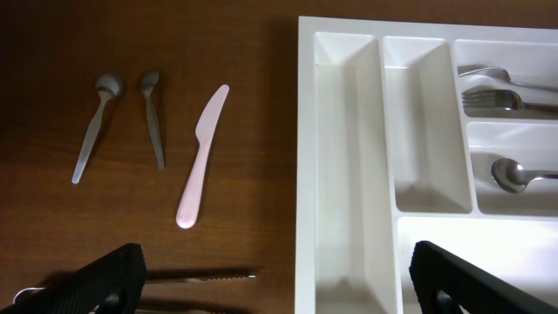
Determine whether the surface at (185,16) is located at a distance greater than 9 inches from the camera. Yes
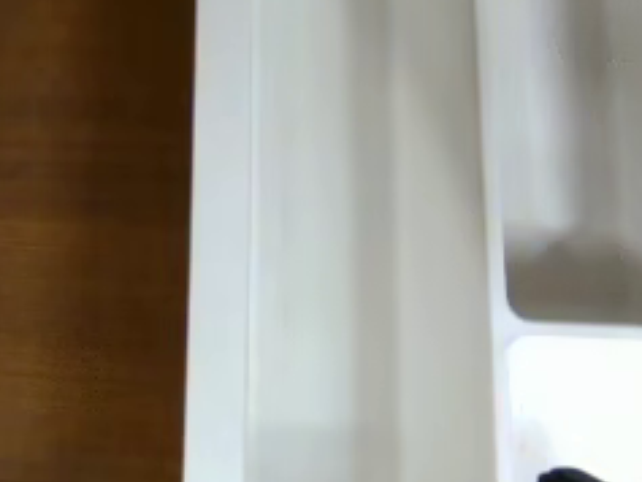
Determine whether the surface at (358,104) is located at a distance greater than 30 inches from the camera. No
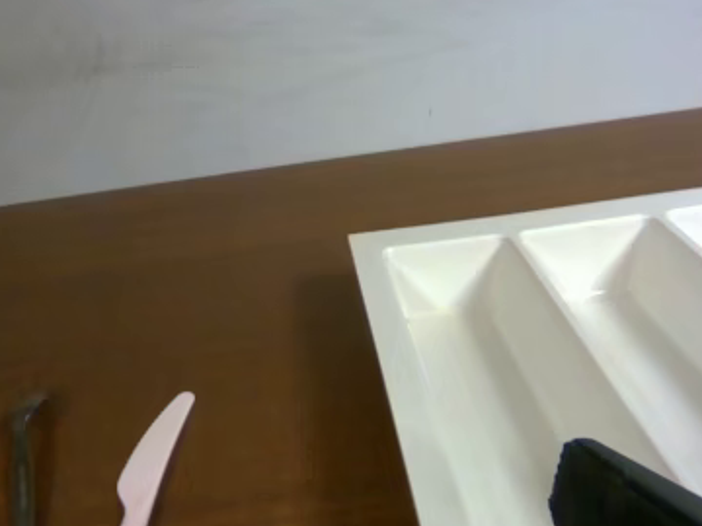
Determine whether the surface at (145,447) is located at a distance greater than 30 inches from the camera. No
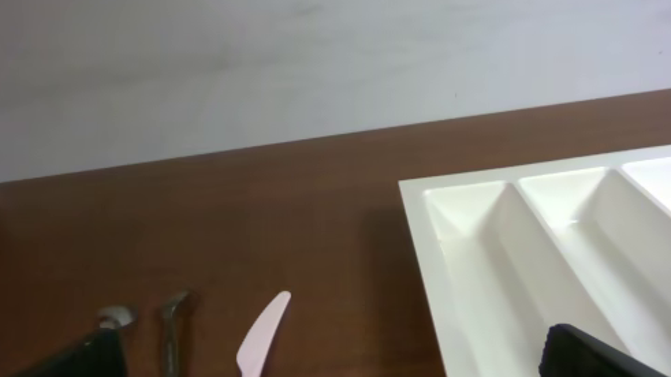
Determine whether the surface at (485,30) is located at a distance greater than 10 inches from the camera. Yes
